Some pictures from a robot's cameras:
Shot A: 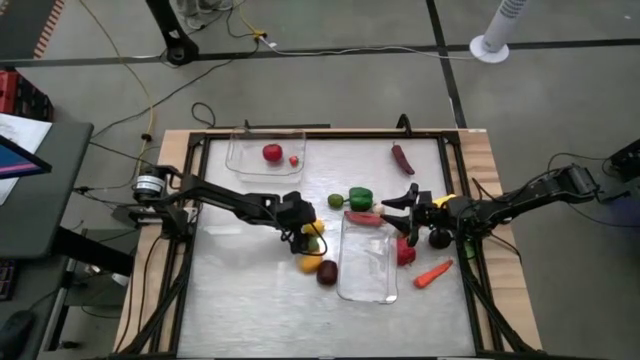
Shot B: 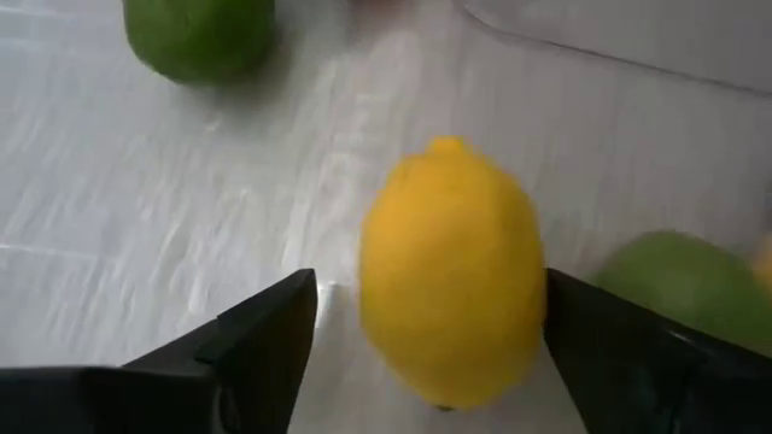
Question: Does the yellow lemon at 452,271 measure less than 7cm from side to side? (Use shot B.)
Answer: yes

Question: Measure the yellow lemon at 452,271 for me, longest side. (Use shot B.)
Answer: 6.9cm

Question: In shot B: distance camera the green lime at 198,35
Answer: 12.2cm

